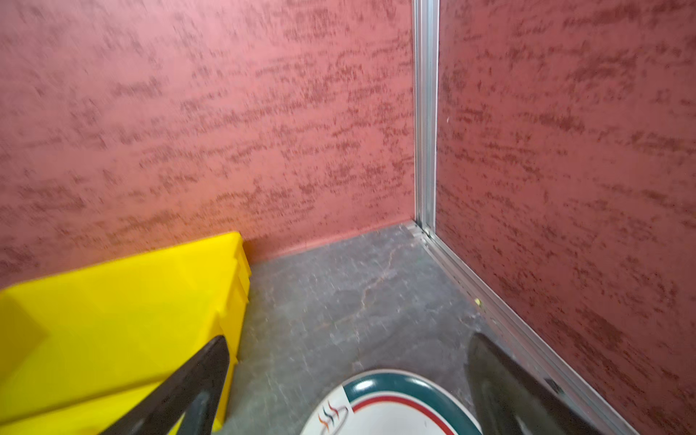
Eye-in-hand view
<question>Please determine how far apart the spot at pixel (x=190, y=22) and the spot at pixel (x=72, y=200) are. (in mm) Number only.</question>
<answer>336</answer>
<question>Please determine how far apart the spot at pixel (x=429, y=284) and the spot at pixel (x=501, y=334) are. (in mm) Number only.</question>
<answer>110</answer>
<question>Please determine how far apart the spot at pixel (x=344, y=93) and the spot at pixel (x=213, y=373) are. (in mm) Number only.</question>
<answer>438</answer>
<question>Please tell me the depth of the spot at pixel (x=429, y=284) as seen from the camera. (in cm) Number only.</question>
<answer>38.4</answer>
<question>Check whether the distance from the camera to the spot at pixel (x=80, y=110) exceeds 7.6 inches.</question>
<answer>Yes.</answer>
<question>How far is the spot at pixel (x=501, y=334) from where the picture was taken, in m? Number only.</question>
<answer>0.298</answer>
